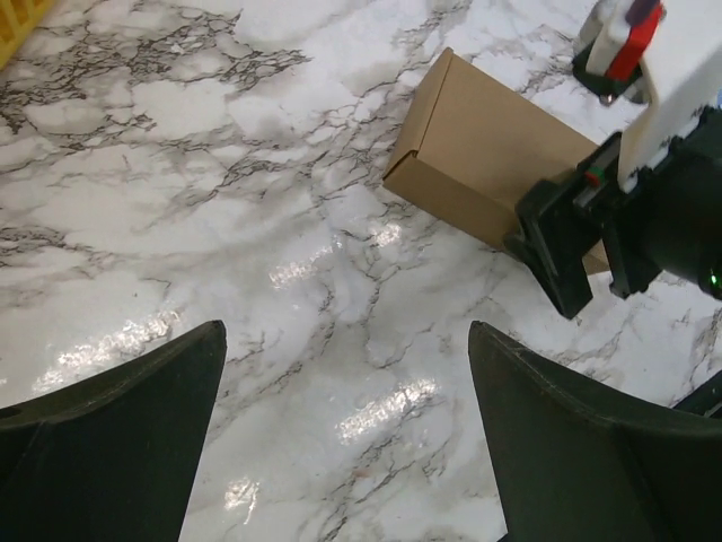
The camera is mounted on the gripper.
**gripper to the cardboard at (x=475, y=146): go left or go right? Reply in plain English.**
To bring the tool in line with the cardboard, nudge it right.

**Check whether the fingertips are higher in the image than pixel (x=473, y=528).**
Yes.

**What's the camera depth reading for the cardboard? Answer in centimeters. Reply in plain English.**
The photo places the cardboard at a depth of 29.8 centimeters.

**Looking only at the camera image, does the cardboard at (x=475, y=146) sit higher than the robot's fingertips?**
Yes.

